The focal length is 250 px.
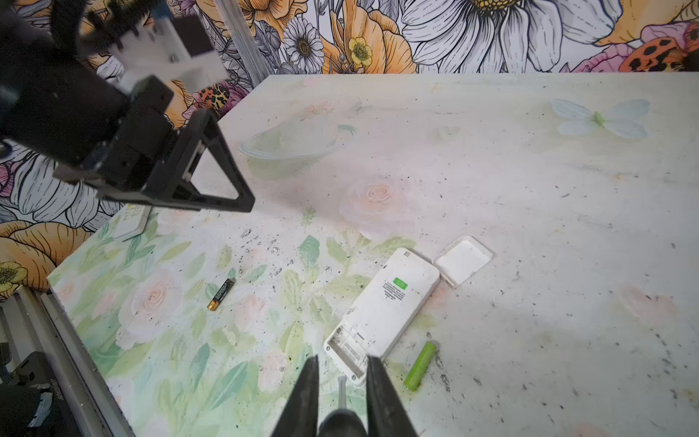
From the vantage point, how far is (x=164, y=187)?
145 mm

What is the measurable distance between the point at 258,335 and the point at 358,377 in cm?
13.2

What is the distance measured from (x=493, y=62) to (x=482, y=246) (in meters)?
0.380

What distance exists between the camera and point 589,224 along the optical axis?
260mm

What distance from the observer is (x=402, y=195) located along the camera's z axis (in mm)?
350

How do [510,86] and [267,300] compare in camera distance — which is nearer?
[267,300]

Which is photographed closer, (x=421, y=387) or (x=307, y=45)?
(x=421, y=387)

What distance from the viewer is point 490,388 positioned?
0.682ft

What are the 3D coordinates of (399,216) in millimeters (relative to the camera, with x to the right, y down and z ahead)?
(76, -18, 330)

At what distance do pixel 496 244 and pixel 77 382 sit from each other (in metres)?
0.558

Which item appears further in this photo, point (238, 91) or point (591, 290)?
point (238, 91)

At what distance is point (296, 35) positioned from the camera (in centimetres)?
62.2

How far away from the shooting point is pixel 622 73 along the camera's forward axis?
0.367 m

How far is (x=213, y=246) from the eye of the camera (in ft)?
1.299

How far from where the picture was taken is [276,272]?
33.3 centimetres

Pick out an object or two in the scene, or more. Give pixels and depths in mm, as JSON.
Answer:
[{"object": "screwdriver", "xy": [341, 393], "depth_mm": 73}]

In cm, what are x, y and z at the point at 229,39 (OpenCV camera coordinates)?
(-31.4, -49.7, 67.8)

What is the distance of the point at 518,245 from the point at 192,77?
1.143 feet
